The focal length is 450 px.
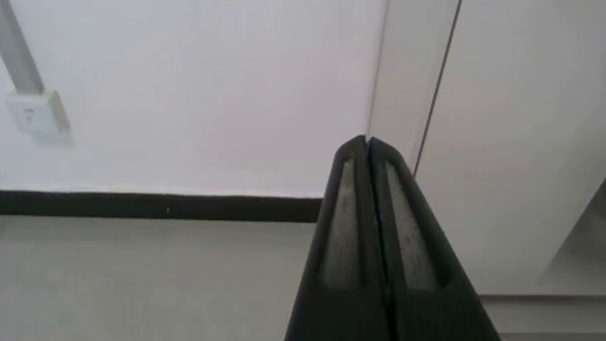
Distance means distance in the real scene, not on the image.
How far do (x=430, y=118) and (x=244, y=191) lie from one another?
396 millimetres

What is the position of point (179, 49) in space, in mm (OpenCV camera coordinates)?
(-152, -150, 562)

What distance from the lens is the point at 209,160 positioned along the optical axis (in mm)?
667

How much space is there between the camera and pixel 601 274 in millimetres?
584

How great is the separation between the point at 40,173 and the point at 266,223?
34.2 cm

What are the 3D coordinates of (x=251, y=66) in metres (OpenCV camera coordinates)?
(-0.066, -0.133, 0.574)

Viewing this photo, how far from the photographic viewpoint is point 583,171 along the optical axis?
420 mm

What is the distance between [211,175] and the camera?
2.249ft

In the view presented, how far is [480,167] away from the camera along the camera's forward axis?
41.1 centimetres

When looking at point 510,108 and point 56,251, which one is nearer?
point 510,108

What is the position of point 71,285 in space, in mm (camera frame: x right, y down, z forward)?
(-329, 164, 654)

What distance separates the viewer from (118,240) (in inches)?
27.78

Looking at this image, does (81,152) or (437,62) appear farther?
(81,152)

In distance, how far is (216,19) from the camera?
1.768 feet

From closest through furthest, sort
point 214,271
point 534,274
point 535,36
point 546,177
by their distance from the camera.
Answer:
point 535,36 < point 546,177 < point 534,274 < point 214,271

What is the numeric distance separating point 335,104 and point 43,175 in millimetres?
446

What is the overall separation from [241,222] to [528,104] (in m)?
0.493

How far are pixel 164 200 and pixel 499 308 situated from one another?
533 millimetres

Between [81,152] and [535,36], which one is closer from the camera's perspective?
[535,36]

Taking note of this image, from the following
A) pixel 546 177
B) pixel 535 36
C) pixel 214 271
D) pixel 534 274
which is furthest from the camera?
pixel 214 271

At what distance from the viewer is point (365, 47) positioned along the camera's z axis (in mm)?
559

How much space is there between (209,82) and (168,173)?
0.554ft

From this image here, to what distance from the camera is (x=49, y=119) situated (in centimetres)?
59.9
